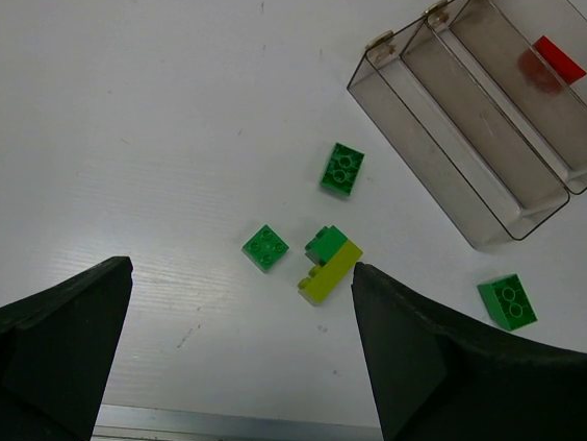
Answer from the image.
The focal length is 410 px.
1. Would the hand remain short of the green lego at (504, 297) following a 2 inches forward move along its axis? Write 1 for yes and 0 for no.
1
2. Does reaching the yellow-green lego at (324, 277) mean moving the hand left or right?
right
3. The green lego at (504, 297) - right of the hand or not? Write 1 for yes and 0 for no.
1
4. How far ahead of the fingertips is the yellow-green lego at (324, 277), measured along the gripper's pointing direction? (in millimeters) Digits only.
114
